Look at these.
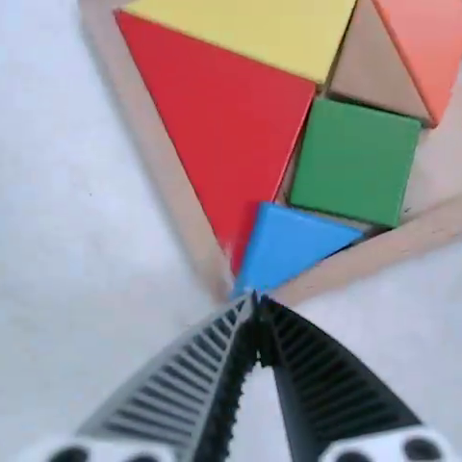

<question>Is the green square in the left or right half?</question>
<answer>right</answer>
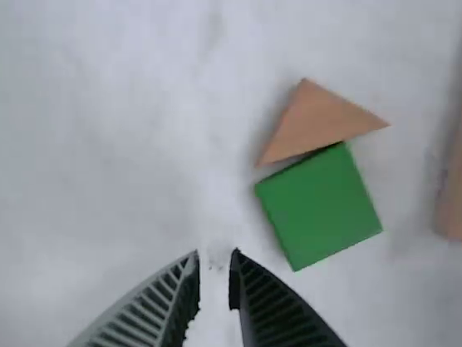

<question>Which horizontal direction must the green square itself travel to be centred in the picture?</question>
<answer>left</answer>
